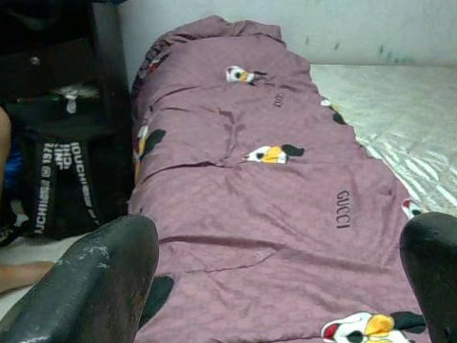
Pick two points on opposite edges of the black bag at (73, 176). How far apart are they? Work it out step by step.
True size ~ 35.2 cm
Opposite edges: (73, 235), (75, 117)
Apparent size = sqrt((75 - 73)**2 + (235 - 117)**2) = 118 px
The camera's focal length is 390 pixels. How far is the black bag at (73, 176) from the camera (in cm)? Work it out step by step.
Distance from the camera = focal length * true size / apparent size = 390 * 35.2 / 118 = 116.3 cm
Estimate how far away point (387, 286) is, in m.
0.538
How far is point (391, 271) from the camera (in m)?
0.561
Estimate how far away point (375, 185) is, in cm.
74.6
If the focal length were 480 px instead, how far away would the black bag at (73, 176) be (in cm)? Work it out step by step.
Distance from the camera = focal length * true size / apparent size = 480 * 35.2 / 118 = 143.2 cm
